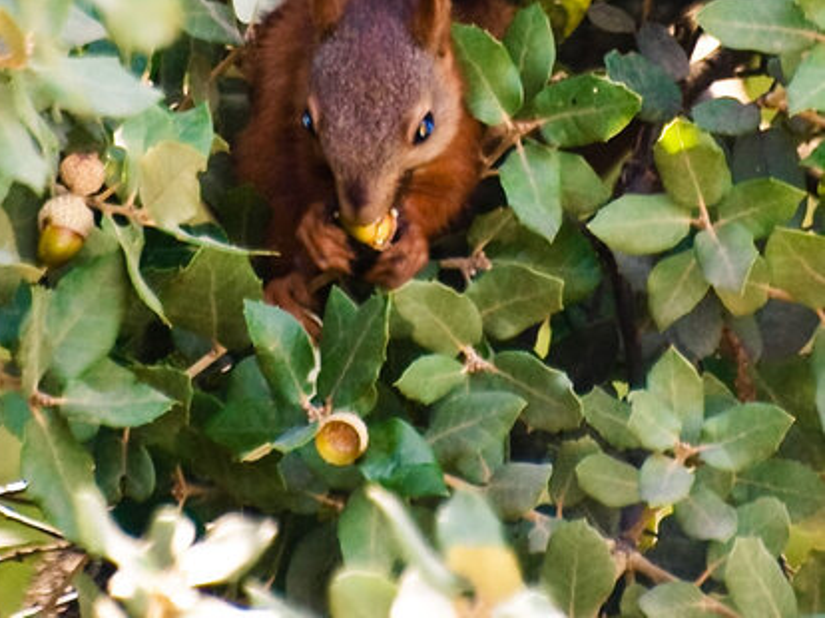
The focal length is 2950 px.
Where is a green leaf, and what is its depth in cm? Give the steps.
Pixel: (84, 311)
Endpoints: (62, 379), (106, 240)
Apparent size = √((106 − 62)² + (379 − 240)²) = 146 px
True size ≈ 3.1 cm
Distance from the camera = focal length × true size ÷ apparent size = 2950 × 3.1 ÷ 146 = 62.6 cm
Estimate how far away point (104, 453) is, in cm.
65.8
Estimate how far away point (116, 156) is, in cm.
63.7
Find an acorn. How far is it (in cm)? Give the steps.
Pixel: (62, 228)
Endpoints: (48, 266), (76, 194)
Apparent size = √((76 − 48)² + (266 − 194)²) = 77 px
True size ≈ 1.6 cm
Distance from the camera = focal length × true size ÷ apparent size = 2950 × 1.6 ÷ 77 = 61.3 cm
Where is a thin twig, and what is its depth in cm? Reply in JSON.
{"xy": [0, 509], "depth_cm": 77.5}
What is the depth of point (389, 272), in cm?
77.3
